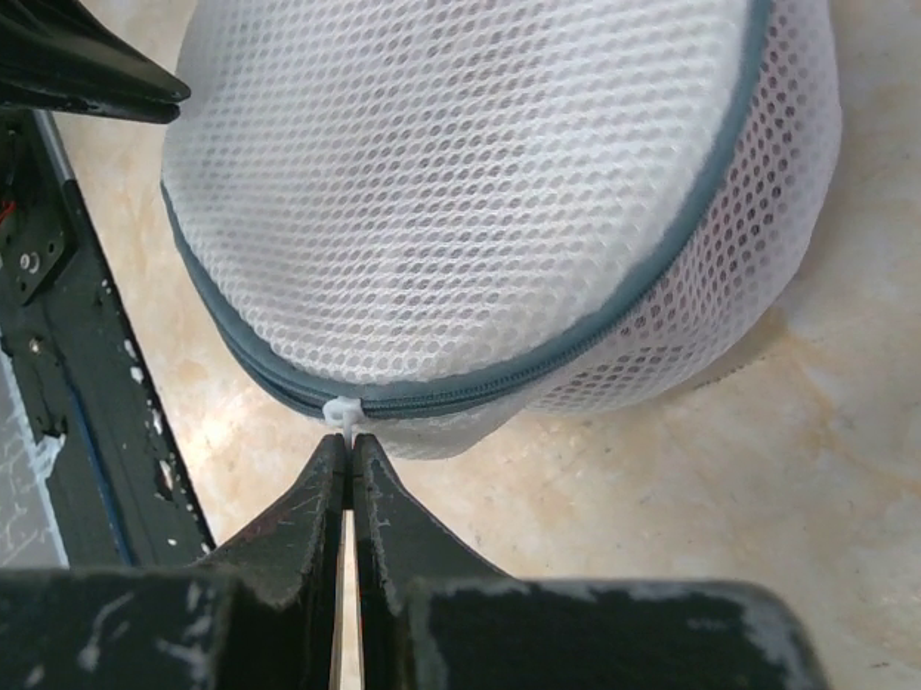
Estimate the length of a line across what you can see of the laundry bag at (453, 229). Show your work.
Actual size ~ 17.1 cm
Edge pixels: (173, 229), (812, 229)
Size in pixels = 812 - 173 = 639 px
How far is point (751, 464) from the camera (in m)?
0.191
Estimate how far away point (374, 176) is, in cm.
16.5
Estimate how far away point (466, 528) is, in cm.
24.4
